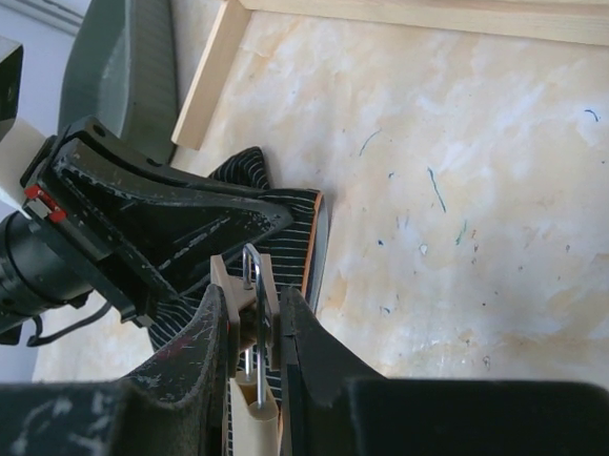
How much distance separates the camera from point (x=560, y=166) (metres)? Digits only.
0.177

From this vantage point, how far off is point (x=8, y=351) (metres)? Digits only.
0.746

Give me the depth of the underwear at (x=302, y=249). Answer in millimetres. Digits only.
262

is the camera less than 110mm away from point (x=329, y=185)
no

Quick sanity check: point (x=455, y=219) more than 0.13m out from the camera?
yes

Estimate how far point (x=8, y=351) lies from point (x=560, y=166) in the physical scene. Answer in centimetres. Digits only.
86.6

